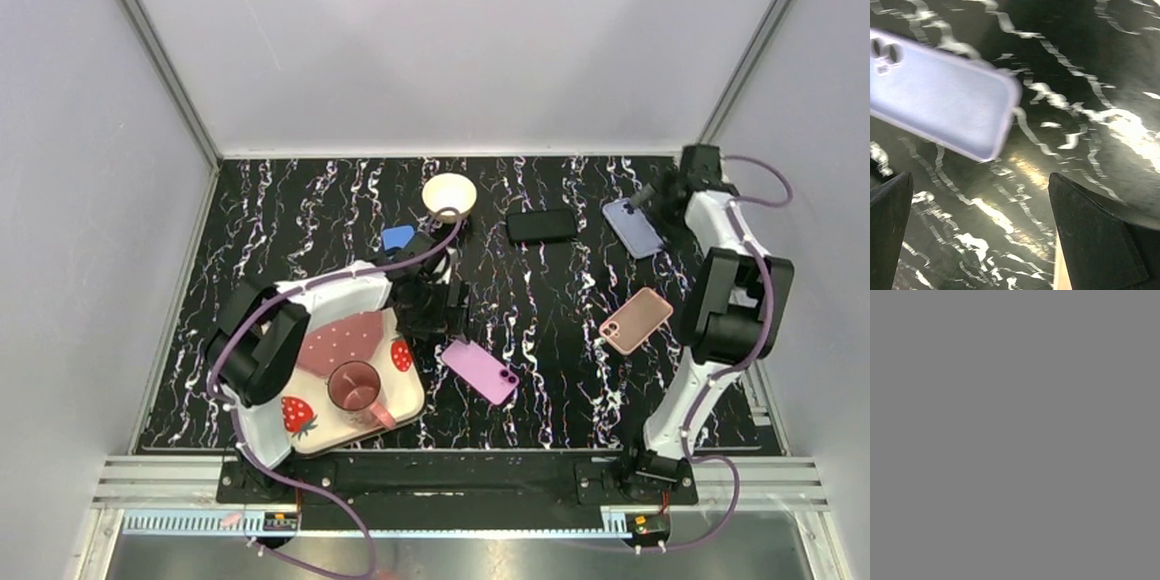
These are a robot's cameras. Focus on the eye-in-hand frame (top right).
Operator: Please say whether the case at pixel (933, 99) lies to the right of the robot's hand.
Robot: no
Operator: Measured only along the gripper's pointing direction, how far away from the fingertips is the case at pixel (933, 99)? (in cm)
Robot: about 8.8 cm
